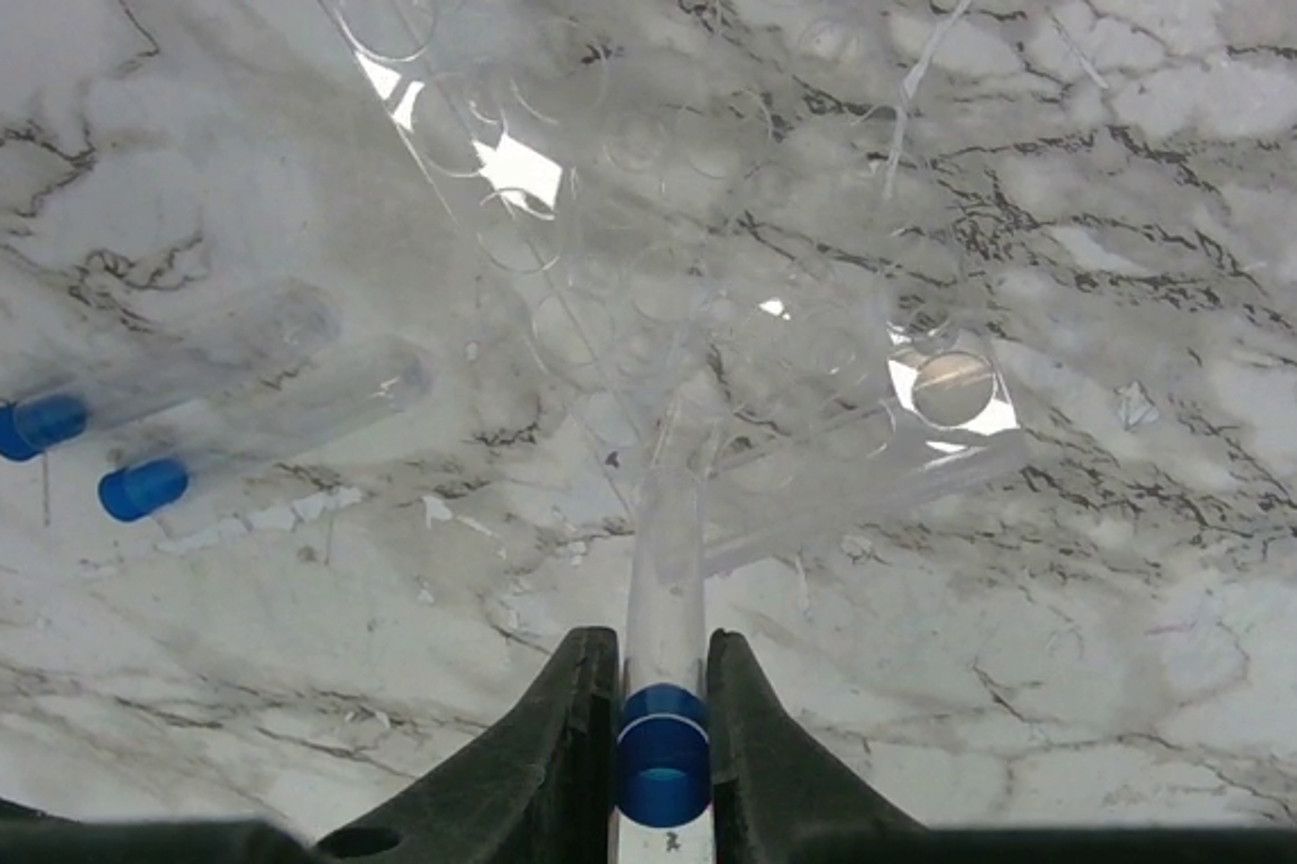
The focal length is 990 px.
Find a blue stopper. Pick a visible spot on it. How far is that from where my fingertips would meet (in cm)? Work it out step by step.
Where the fingertips would meet: at (667, 650), depth ≈ 14.9 cm
Blue stopper: at (665, 717), depth ≈ 13.7 cm
Forward = object depth - fingertip depth = 13.7 - 14.9 = -1.2 cm
Right of the fingertips ≈ 0.0 cm
Down from the fingertips ≈ 0.8 cm
Total distance = √(forward² + right² + down²) = √((-1.2)² + 0.0² + 0.8²) = 1.4 cm
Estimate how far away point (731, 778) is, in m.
0.087
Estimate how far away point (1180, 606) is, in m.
0.240
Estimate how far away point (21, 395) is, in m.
0.226
